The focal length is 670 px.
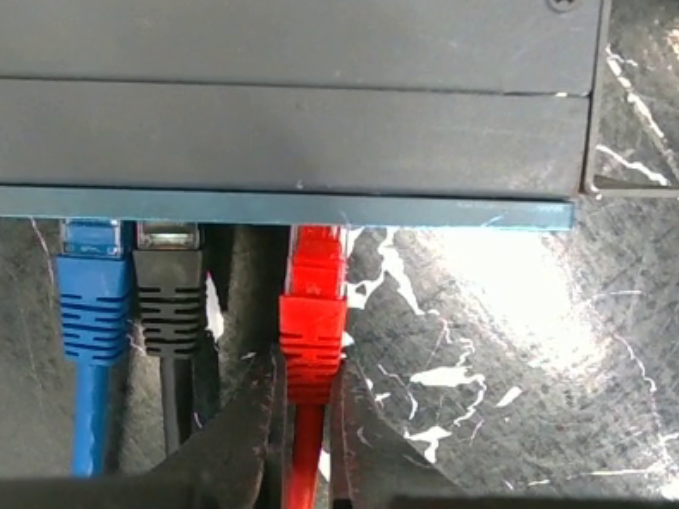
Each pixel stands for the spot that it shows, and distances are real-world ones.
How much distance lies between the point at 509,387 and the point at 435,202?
6.9cm

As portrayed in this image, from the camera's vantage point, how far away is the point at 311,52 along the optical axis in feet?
0.33

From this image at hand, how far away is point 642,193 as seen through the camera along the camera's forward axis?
14.8 centimetres

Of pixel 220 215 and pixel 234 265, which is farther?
pixel 234 265

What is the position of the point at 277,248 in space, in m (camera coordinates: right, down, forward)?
(-0.014, -0.001, 0.147)

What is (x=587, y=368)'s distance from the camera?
0.508ft

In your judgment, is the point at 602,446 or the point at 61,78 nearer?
the point at 61,78

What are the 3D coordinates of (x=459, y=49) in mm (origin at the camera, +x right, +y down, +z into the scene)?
(18, -30, 100)

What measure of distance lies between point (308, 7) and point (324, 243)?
0.05m

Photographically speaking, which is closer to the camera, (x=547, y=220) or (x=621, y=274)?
(x=547, y=220)

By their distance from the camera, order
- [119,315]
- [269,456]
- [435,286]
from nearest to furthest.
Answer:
[269,456], [119,315], [435,286]

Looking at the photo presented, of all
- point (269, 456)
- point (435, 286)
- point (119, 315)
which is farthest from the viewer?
point (435, 286)

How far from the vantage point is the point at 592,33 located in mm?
100

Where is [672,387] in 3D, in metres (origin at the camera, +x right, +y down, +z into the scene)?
(0.078, 0.031, 0.157)

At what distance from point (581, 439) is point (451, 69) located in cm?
10.0

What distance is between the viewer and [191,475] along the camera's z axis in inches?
3.08

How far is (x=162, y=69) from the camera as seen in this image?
9.9 centimetres

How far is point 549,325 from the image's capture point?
15.3cm

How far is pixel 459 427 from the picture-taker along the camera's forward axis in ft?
0.51

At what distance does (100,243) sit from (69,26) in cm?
4.2

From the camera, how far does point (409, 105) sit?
0.10 metres

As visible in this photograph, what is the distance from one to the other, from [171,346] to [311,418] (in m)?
0.03

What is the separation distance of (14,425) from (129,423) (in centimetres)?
2.7
